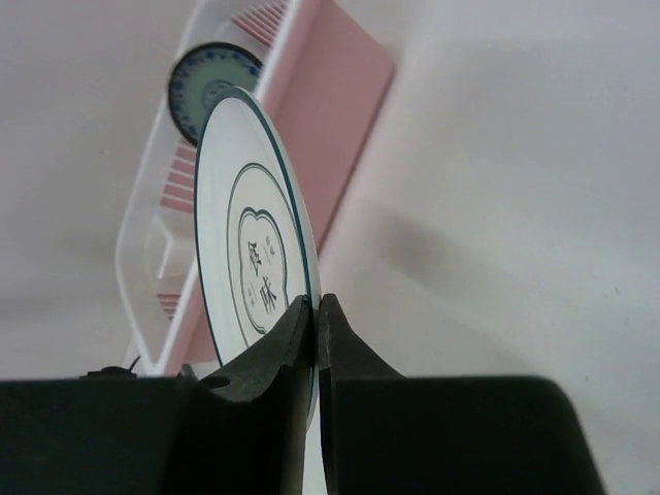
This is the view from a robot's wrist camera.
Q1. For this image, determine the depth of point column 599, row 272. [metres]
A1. 0.261m

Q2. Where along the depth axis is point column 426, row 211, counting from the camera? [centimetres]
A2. 37.7cm

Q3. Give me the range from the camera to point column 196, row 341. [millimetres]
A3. 408mm

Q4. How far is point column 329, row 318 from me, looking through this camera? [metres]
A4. 0.114m

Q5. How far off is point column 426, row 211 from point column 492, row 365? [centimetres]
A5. 14.6cm

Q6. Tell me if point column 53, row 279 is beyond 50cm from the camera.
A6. yes

